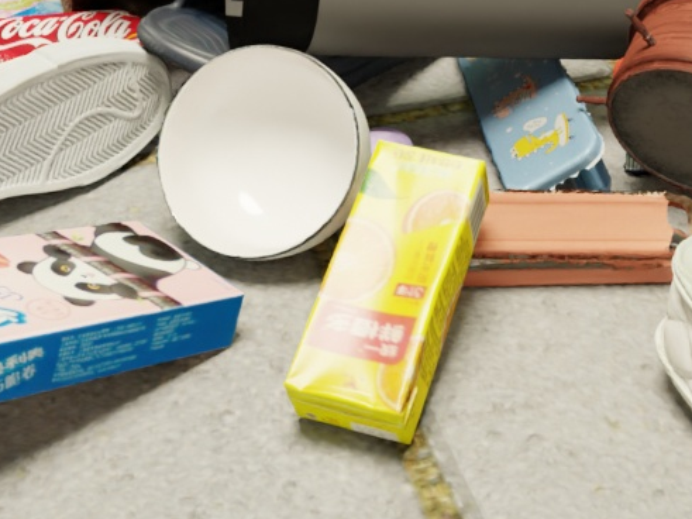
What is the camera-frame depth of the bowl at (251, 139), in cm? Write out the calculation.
Opposite edges: (260, 44), (260, 261)
Actual span across the line of sight ≈ 11.8 cm
Span in pixels = 261 − 44 = 217 px
Focal length ≈ 1290 px
Distance = focal length × actual span ÷ span in pixels = 1290 × 11.8 ÷ 217 = 70.1 cm
